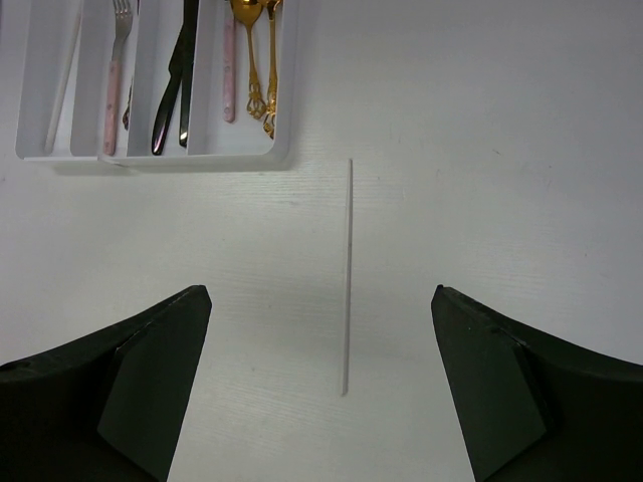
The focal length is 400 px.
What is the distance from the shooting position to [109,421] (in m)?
0.08

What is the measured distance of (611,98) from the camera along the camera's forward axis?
0.33 metres

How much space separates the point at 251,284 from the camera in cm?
42.2

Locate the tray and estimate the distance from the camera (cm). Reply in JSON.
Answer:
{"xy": [236, 139], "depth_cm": 43.5}

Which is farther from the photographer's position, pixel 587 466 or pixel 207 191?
pixel 207 191

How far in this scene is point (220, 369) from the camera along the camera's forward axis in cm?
42.6

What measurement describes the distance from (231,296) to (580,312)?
12.97 inches

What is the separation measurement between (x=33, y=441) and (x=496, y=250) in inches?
14.05

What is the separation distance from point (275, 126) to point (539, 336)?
13.50 inches

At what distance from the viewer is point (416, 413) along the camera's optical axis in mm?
364

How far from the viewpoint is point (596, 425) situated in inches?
2.34

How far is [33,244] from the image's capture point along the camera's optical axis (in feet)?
1.71

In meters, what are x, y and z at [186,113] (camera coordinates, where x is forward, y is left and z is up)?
(0.450, 0.150, 0.143)

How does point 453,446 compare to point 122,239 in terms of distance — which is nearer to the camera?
point 453,446

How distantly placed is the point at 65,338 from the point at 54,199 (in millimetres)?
181

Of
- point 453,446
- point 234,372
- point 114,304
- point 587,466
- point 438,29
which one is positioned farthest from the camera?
point 114,304

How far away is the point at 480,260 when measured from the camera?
357mm

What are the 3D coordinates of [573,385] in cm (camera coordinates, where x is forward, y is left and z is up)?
(6.4, -4.2, -2.4)
